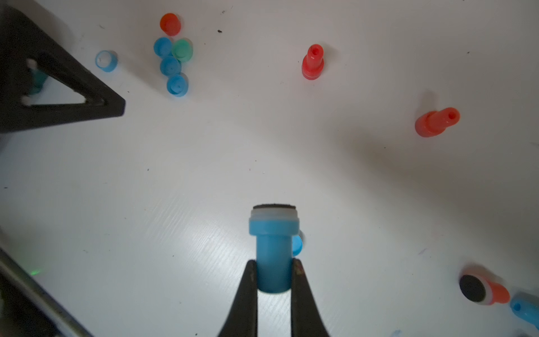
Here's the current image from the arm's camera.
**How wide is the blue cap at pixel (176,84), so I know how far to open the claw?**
Best guess: 0.028 meters.

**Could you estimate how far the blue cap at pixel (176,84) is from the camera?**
It's about 0.245 meters away.

